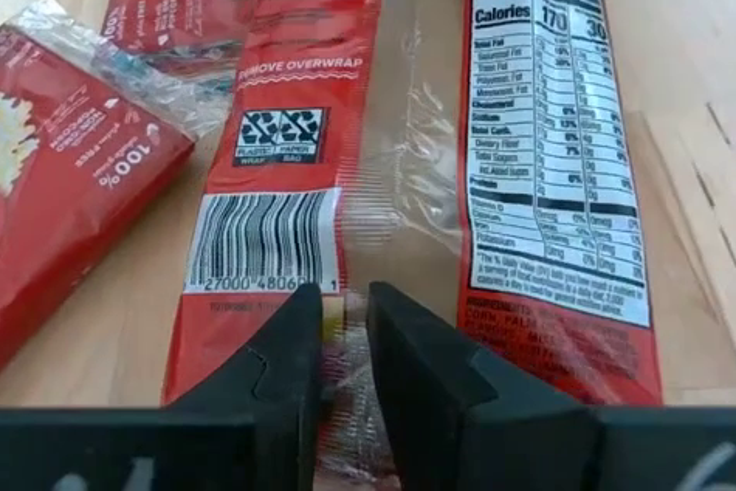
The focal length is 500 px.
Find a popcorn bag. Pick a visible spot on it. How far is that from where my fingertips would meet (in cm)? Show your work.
Where the fingertips would meet: at (351, 300), depth ~ 10.9 cm
Popcorn bag: at (397, 155), depth ~ 12.2 cm
Forward = object depth - fingertip depth = 12.2 - 10.9 = 1.3 cm
Right of the fingertips ~ 1.2 cm
Down from the fingertips ~ -3.3 cm
Straight-line distance = sqrt(forward**2 + right**2 + down**2) = sqrt(1.3**2 + 1.2**2 + (-3.3)**2) = 3.7 cm
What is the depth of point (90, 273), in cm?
13.9
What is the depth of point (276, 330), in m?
0.081
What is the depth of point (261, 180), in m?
0.123
